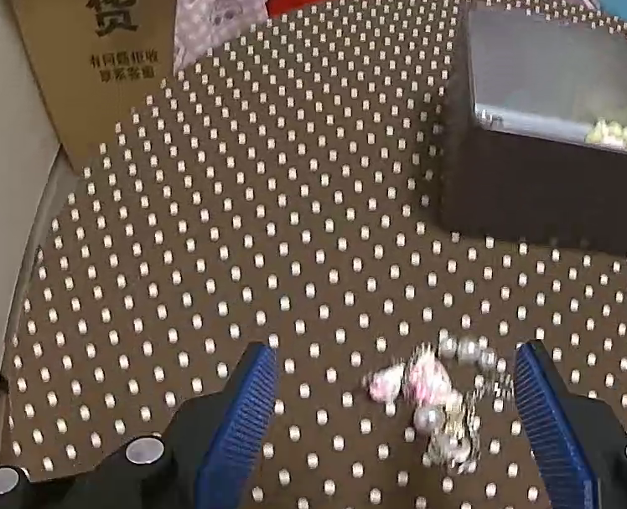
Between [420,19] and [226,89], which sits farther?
[420,19]

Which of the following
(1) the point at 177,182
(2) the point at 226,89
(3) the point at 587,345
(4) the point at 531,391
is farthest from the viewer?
(2) the point at 226,89

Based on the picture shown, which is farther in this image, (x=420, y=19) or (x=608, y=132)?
(x=420, y=19)

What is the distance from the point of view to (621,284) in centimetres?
21.8

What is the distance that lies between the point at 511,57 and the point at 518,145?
97 millimetres

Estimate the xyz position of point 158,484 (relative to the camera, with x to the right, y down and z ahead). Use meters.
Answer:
(-0.026, 0.036, 0.075)

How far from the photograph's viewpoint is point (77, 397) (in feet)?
0.63

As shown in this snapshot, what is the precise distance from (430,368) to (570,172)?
0.10m

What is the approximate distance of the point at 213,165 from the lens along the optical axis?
26.1cm

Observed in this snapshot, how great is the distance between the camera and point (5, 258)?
3.135ft

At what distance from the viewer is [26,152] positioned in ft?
3.31

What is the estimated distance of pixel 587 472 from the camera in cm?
7.0

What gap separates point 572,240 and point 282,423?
0.16 meters

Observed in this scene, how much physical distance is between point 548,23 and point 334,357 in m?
0.20

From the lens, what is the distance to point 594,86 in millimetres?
251

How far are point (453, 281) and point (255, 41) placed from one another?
210 millimetres

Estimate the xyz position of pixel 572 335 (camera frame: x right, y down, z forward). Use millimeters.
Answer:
(112, 37, 205)

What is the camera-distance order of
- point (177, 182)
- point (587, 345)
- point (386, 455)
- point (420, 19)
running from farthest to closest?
1. point (420, 19)
2. point (177, 182)
3. point (587, 345)
4. point (386, 455)

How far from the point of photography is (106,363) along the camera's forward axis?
0.662 ft

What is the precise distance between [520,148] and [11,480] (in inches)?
7.46

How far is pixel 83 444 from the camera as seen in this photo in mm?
182

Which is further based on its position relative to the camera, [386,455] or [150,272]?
[150,272]

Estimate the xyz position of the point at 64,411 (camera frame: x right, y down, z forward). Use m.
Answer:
(-0.104, 0.064, 0.189)
